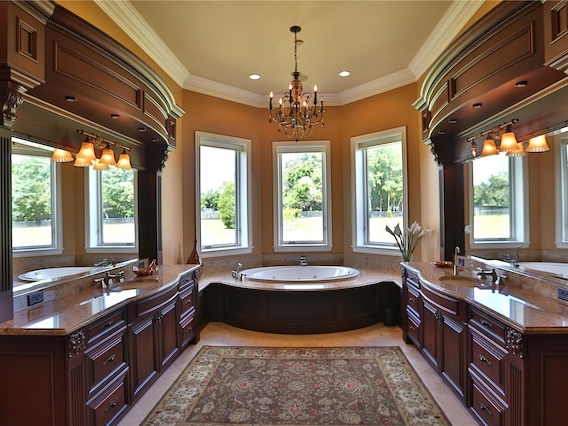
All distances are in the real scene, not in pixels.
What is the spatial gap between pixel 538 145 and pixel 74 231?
148 inches

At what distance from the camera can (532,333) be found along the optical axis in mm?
1698

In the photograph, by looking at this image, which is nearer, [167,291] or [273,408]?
[273,408]

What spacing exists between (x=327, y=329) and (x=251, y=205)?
221cm

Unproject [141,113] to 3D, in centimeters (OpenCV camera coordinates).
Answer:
(-123, -86, 292)

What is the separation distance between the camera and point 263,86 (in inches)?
197

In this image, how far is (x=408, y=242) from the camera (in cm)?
426

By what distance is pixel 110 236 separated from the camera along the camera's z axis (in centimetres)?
326

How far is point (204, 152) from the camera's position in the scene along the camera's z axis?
502 cm

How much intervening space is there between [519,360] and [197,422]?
6.89 ft

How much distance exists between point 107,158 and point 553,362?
360cm

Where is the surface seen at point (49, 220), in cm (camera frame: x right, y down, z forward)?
(-180, 6, 260)

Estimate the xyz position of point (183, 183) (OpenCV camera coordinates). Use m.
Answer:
(-1.42, -0.42, 4.74)

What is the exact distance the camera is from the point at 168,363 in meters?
3.18

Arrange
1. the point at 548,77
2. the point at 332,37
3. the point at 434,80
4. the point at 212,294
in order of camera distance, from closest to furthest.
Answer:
the point at 548,77, the point at 434,80, the point at 332,37, the point at 212,294

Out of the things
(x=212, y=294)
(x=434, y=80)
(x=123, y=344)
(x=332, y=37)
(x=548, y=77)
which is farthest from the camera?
(x=212, y=294)

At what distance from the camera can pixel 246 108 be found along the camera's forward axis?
5.29 meters

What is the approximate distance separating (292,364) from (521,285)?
6.92 ft

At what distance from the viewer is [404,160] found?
4.65m

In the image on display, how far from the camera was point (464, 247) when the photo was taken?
3.54 metres

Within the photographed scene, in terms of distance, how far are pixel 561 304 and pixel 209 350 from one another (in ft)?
10.3

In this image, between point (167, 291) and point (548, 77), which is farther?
point (167, 291)

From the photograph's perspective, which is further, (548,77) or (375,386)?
(375,386)
